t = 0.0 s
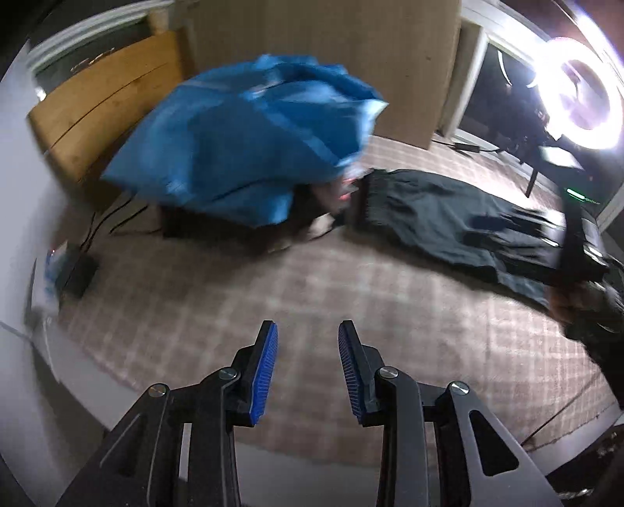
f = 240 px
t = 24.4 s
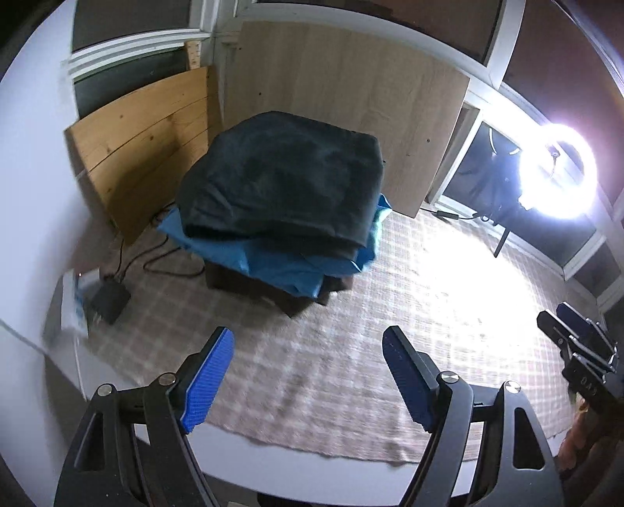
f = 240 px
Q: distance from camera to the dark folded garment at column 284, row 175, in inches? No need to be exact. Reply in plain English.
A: I'd estimate 12 inches.
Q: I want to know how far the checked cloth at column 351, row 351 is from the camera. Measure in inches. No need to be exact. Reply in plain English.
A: About 14 inches from the camera.
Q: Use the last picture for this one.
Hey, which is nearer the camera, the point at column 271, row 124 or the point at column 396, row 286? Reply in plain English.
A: the point at column 271, row 124
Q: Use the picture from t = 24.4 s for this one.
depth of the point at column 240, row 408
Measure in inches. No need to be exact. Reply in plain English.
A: I'd say 11 inches.
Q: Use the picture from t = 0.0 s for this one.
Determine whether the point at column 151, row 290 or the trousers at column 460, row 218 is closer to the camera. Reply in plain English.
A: The nearer one is the point at column 151, row 290.
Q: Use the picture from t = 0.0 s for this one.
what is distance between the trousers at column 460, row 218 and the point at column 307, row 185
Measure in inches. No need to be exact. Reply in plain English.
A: approx 10 inches
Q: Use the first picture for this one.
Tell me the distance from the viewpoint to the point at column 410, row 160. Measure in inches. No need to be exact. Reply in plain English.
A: 15 inches, roughly.
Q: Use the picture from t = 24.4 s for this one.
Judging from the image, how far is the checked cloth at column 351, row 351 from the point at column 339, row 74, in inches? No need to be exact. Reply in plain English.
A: Straight line: 23 inches.
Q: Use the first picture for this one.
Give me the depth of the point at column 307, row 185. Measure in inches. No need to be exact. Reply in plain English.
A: Somewhere near 8 inches.
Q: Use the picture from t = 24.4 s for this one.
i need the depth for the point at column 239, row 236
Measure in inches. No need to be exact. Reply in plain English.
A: Around 11 inches.
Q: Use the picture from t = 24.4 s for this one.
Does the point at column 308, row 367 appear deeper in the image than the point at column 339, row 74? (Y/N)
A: N.
